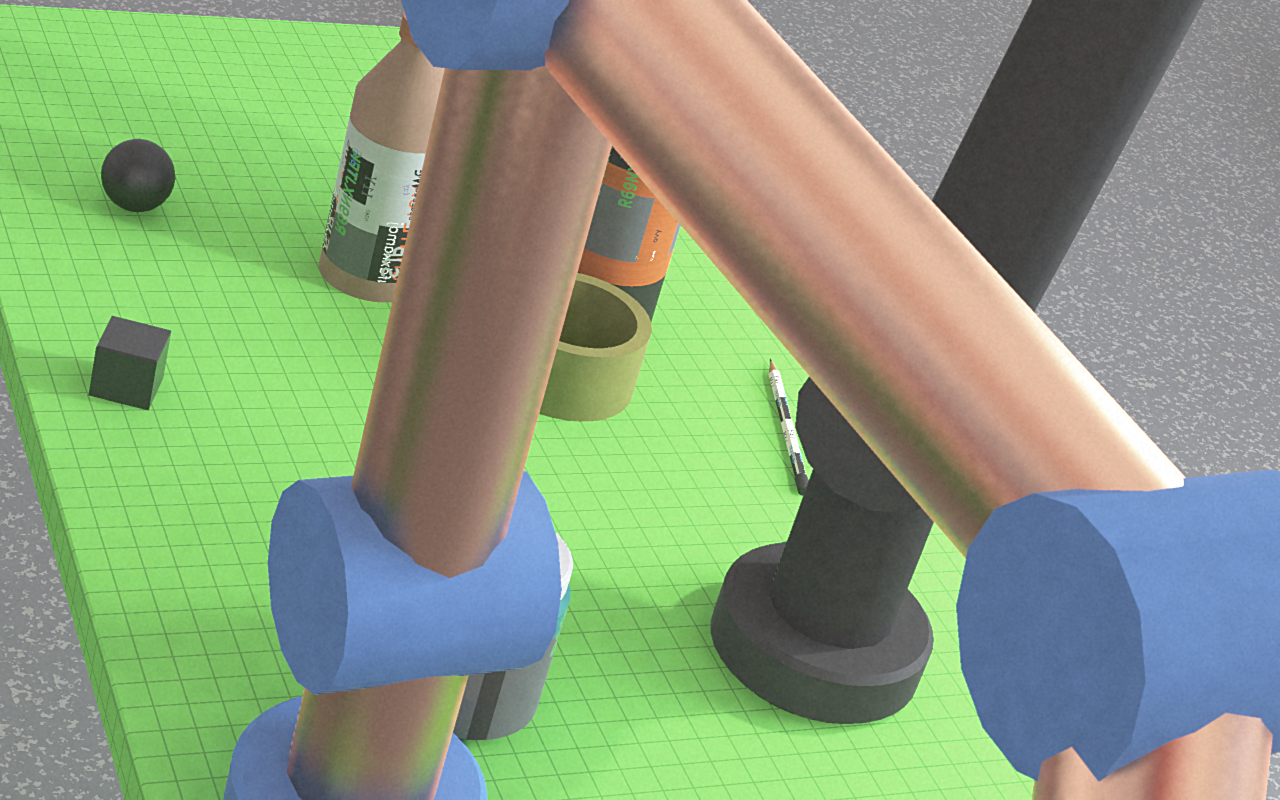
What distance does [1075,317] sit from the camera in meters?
3.08

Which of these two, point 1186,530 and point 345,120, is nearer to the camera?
point 1186,530

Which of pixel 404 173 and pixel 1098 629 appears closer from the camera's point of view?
pixel 1098 629

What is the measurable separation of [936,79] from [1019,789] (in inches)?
93.99

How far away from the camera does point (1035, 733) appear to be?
75.7 cm

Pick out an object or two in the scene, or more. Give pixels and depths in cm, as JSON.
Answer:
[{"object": "pencil", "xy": [788, 429], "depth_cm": 151.5}, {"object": "ball", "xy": [138, 175], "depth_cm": 151.6}]

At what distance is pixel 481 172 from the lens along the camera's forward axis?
0.92m

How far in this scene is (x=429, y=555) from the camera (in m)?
1.02

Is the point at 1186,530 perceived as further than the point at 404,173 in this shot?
No

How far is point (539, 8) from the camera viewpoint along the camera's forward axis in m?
0.86

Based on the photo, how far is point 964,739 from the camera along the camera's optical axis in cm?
131.9

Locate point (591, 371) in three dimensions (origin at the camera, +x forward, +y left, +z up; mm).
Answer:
(1457, 29, 17)

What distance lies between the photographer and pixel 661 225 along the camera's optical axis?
5.006ft

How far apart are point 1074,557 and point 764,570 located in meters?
0.61

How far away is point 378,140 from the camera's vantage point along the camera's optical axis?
146.9cm

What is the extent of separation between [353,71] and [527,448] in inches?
32.41

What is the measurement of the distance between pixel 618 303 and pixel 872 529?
0.32m

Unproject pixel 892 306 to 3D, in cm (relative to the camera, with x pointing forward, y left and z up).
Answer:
(79.4, -8.2, 3.0)
